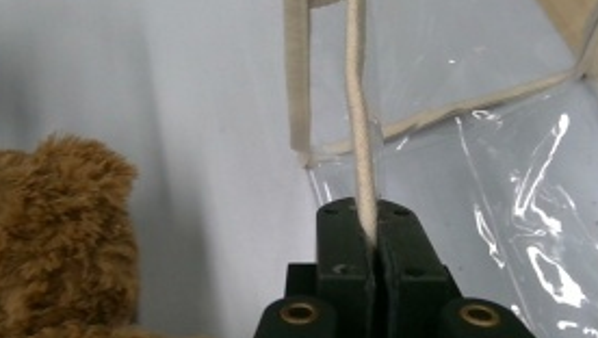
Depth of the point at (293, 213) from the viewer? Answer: About 304 mm.
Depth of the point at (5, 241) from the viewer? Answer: About 199 mm.
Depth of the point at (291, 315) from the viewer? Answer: About 71 mm.
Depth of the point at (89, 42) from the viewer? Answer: About 398 mm.
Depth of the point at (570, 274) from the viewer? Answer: About 258 mm.
